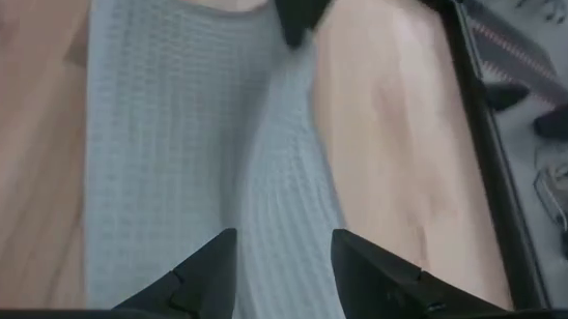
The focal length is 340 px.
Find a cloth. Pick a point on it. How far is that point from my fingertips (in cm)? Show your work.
Where the fingertips would meet: pixel (285, 240), depth ≈ 10.9 cm
Cloth: pixel (206, 165), depth ≈ 18.9 cm
Forward = object depth − fingertip depth = 18.9 − 10.9 = 8.0 cm
Right of the fingertips ≈ -3.7 cm
Down from the fingertips ≈ -2.9 cm
Straight-line distance = √(forward² + right² + down²) = √(8.0² + (-3.7)² + (-2.9)²) = 9.3 cm
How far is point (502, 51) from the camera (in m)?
3.053
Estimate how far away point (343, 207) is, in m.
0.225
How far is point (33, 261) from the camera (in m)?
0.135
